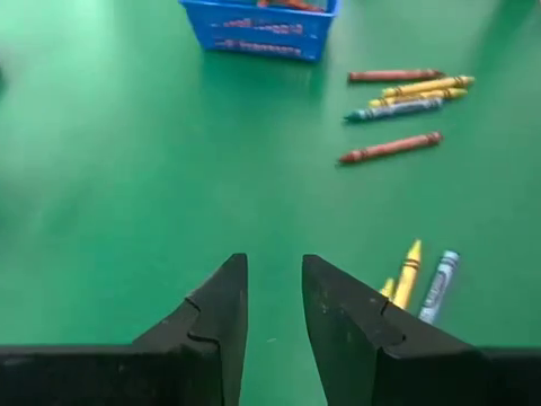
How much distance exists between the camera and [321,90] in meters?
0.35

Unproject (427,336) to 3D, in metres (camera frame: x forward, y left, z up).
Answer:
(0.063, -0.026, -0.022)

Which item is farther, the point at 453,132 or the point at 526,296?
the point at 453,132

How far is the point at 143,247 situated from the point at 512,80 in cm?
37.0

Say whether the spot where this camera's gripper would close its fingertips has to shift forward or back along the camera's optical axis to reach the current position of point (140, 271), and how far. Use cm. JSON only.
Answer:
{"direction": "forward", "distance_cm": 13.6}

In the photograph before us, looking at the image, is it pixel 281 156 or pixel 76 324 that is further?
pixel 281 156

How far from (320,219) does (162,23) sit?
1.005ft

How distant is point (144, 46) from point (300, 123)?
0.20 m

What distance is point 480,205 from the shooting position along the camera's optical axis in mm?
283

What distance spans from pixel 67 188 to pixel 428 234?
0.915 ft

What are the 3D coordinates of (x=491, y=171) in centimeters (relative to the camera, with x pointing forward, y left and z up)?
(30.1, -17.4, 2.4)

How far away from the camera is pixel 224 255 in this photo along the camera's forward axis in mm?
254

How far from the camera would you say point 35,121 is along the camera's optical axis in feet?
1.06

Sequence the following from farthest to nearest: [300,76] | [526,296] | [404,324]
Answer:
1. [300,76]
2. [526,296]
3. [404,324]

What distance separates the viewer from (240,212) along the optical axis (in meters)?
0.28

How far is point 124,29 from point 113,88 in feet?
0.33

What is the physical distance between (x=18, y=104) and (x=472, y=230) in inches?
16.21

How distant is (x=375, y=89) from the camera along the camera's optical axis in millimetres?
354

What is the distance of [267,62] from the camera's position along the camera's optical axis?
0.37 meters

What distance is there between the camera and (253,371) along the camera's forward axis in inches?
8.39

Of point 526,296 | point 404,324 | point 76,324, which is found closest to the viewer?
point 404,324

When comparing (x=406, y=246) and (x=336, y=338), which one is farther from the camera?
(x=406, y=246)

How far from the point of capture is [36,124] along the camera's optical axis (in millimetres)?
322

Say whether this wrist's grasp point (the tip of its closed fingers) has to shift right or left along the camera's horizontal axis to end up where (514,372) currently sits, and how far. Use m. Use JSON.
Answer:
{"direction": "right", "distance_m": 0.022}

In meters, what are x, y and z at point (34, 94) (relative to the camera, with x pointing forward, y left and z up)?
(0.345, 0.235, 0.108)

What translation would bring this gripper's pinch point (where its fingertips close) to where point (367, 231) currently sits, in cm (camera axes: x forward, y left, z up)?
(15.8, -6.8, -0.1)

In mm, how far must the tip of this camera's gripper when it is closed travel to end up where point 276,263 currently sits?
144
